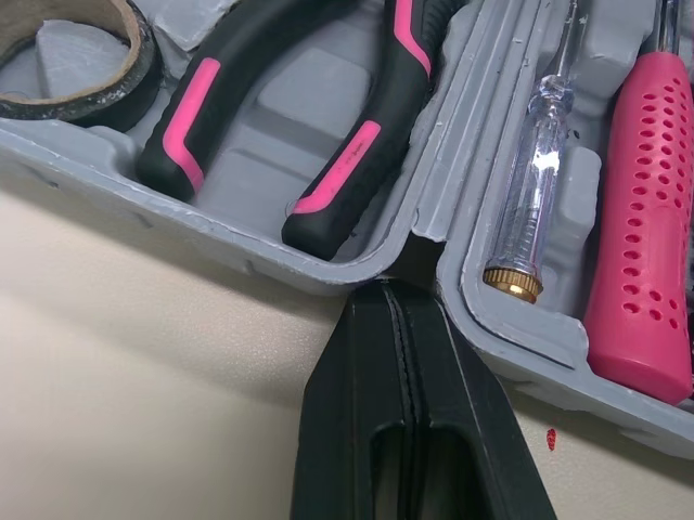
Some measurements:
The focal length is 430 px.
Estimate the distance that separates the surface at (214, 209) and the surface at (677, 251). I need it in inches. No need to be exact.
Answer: 4
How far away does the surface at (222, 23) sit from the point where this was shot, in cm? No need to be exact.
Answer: 10
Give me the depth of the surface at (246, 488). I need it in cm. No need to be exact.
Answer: 8
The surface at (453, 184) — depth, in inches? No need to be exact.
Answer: 4
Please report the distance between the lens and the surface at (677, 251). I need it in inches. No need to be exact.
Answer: 4
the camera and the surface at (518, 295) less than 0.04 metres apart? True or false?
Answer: false
